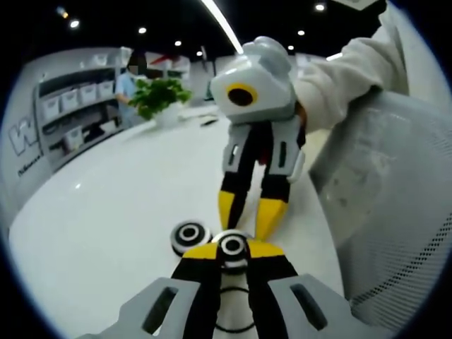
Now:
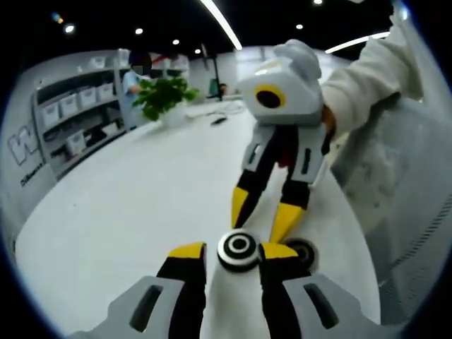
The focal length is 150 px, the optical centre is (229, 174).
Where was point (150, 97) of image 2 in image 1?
[145, 97]
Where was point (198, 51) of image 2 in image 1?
[199, 53]
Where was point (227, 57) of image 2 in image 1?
[226, 60]
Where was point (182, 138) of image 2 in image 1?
[172, 137]
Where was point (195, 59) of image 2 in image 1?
[196, 61]
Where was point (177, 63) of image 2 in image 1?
[178, 65]
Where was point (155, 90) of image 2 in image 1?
[150, 90]
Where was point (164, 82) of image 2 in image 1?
[159, 83]
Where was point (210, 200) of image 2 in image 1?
[182, 194]
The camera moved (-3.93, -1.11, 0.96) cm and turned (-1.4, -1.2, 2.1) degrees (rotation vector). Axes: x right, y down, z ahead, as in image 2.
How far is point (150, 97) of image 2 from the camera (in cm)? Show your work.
Match in image 1: (145, 97)
Lens distortion: too large to triangulate
Depth by eye ≈ 59.0 cm
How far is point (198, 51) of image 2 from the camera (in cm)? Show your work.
Match in image 1: (199, 53)
Lens distortion: too large to triangulate
Depth by eye ≈ 346.2 cm
